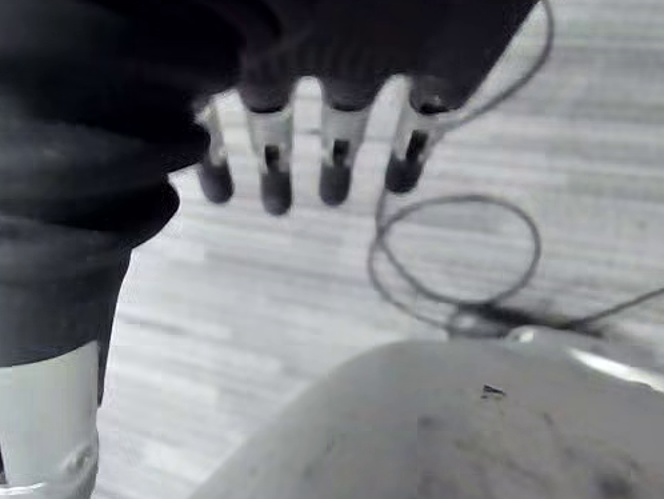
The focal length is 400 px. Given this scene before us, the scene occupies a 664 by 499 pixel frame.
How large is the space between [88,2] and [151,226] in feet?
0.116

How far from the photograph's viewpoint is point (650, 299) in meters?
0.475

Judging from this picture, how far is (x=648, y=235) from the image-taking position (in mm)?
486

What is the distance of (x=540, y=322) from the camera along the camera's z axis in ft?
1.629

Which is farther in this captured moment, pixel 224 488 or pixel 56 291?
pixel 224 488

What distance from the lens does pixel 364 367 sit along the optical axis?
21.6 cm

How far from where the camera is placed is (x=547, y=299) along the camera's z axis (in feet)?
1.629

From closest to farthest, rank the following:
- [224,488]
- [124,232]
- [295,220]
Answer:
[124,232]
[224,488]
[295,220]

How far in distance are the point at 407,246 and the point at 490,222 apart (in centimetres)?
10.8

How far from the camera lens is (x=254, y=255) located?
59.7 cm

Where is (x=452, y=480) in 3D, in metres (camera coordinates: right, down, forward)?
(0.038, 0.074, 0.128)

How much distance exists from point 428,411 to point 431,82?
0.415 ft

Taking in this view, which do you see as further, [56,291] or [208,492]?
[208,492]

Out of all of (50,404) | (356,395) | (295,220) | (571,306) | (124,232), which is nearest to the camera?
(124,232)

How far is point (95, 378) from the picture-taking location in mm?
110

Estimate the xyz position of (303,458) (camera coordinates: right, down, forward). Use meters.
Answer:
(-0.010, 0.074, 0.142)

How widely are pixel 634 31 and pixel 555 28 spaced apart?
0.302ft

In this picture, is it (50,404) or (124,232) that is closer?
(124,232)

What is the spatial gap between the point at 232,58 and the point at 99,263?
1.56 inches

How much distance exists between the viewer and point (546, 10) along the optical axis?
1.779ft

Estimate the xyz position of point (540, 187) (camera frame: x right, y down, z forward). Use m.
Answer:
(0.262, -0.078, 0.515)

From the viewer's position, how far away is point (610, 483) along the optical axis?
13.7cm

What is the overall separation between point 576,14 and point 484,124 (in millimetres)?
183
